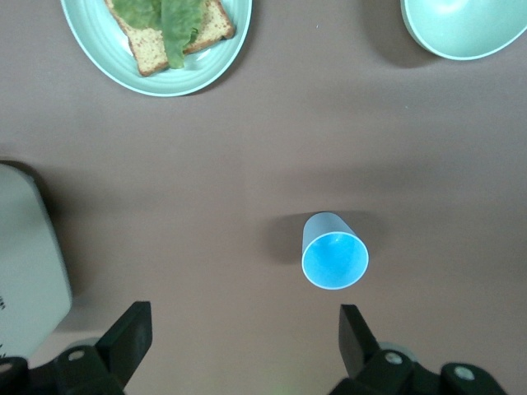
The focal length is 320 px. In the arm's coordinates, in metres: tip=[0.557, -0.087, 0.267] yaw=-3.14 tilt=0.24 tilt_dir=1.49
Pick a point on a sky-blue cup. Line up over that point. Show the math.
Sky-blue cup: pixel (335, 258)
Spot straight below the gripper: (262, 181)
Error right in the image ≈ 0.096 m
Error up in the image ≈ -0.098 m
Image right, in the arm's axes = (cos(yaw), sin(yaw)) = (cos(-3.14), sin(-3.14)) = (-1.000, -0.002)
Image up, in the arm's axes = (-sin(yaw), cos(yaw)) = (0.002, -1.000)
Move = error right × image right + error up × image up = 0.096 × (-1.000, -0.002) + (-0.098) × (0.002, -1.000) = (-0.096, 0.098) m
Goal = tip + move = (0.557, -0.087) + (-0.096, 0.098) = (0.461, 0.011) m
Distance to move = √((-0.096)² + 0.098²) = 0.137 m
Already lined up (within 0.02 m)? 0.137 ≥ 0.02, so no
